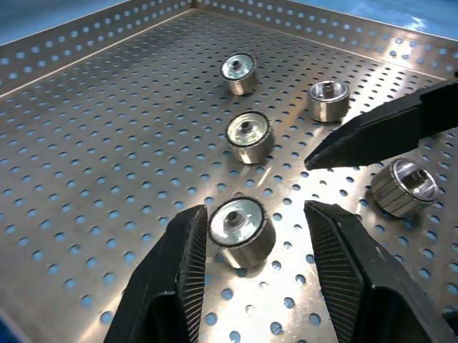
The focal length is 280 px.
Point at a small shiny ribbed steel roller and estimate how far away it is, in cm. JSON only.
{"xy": [404, 189], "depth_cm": 18.2}
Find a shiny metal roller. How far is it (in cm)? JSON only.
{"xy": [248, 131], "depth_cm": 21.6}
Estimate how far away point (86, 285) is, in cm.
16.2
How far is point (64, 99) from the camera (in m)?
0.28
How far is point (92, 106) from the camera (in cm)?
26.9
